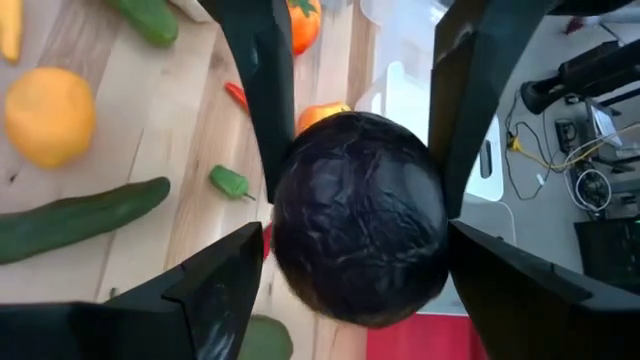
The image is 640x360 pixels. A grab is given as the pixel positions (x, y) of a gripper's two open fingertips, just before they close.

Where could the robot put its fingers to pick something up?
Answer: [[190, 177], [258, 192]]

